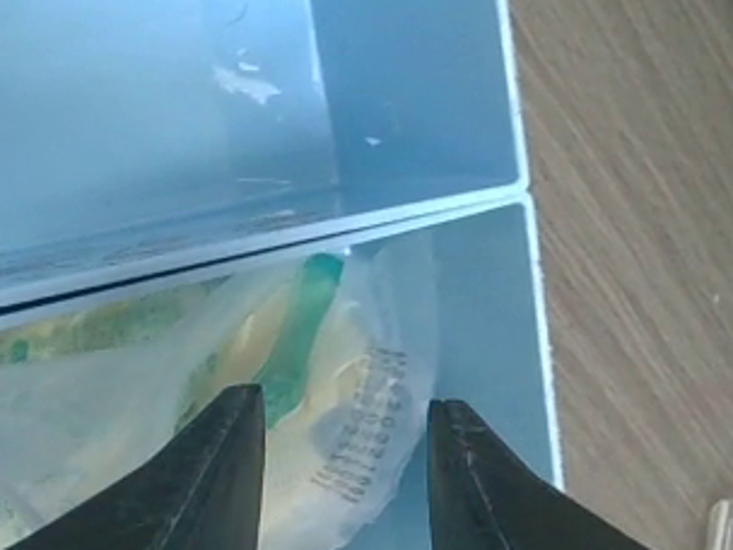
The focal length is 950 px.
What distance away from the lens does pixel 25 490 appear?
0.195 m

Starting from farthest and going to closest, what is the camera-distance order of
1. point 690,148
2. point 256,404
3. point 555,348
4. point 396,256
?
point 690,148
point 555,348
point 396,256
point 256,404

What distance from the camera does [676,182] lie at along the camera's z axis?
0.321m

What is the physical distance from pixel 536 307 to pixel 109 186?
98mm

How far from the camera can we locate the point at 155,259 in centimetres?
14.8

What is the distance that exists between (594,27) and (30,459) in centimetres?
20.7

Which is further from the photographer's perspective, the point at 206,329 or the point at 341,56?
the point at 341,56

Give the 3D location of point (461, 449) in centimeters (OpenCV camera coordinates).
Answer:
(1.1, 2.1, 11.4)

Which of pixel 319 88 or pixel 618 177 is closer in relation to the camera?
pixel 319 88

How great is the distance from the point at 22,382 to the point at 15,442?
0.044 ft

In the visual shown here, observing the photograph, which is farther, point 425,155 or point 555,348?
point 555,348

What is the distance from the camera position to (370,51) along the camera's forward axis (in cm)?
21.7

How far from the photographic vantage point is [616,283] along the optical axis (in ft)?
1.016

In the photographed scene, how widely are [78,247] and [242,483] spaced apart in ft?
0.330

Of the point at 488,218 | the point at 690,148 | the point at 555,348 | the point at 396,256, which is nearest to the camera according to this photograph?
the point at 488,218

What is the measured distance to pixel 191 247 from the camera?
0.152m

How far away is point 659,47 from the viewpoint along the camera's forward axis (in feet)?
1.021

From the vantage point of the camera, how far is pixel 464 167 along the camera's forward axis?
0.196 m

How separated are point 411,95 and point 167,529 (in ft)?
0.451

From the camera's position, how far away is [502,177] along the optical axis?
0.612 ft

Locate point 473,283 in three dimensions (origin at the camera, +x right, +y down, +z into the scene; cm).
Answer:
(2.3, 0.2, 20.4)

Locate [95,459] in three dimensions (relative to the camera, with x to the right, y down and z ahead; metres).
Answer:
(-0.058, 0.039, 0.198)

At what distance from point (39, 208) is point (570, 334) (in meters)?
0.169
